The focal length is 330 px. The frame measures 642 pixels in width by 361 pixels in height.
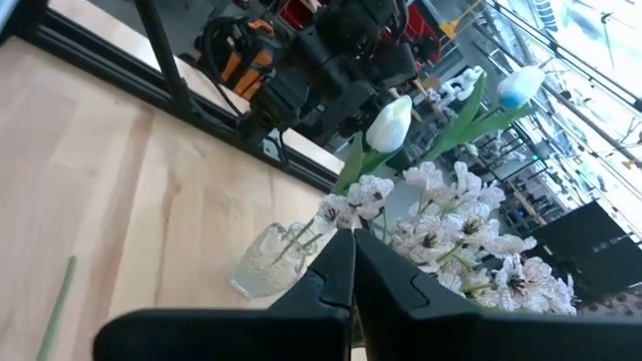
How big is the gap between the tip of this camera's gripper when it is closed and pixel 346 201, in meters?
0.119

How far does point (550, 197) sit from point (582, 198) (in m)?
0.383

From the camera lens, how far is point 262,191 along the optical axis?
1.999 feet

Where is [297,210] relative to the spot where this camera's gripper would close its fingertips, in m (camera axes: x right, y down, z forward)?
(-0.063, 0.038, 0.546)

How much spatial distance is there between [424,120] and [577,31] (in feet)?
9.237

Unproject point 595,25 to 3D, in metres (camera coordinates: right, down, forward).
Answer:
(3.664, -2.111, 4.334)

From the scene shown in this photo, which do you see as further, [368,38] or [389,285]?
[368,38]

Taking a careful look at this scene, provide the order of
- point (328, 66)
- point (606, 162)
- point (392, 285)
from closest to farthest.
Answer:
point (392, 285) → point (328, 66) → point (606, 162)

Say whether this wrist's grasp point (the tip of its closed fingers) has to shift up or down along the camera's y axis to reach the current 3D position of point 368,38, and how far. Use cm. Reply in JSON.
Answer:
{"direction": "up", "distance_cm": 17.8}

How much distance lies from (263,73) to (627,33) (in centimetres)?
487.9

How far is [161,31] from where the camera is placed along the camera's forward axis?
0.448 m

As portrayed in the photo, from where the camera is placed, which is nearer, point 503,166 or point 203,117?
point 203,117

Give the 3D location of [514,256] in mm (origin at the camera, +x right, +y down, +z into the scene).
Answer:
(101, 39, 170)

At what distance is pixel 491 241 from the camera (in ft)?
0.558

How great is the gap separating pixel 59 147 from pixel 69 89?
0.336ft

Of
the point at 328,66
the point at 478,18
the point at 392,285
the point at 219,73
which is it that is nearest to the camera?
the point at 392,285

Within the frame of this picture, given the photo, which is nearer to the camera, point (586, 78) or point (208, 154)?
point (208, 154)

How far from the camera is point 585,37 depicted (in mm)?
4421

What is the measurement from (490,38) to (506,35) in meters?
0.222

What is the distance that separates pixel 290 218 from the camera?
0.623 meters

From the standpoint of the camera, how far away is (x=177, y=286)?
0.381 m

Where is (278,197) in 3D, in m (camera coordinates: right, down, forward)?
(-0.088, 0.029, 0.636)

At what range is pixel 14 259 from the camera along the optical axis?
28.6 cm

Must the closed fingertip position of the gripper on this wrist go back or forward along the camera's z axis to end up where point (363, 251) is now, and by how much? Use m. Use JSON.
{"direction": "back", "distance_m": 0.024}

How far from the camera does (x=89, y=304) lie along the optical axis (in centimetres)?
30.8

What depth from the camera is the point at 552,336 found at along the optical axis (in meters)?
0.035

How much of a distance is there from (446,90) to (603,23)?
106.49 inches
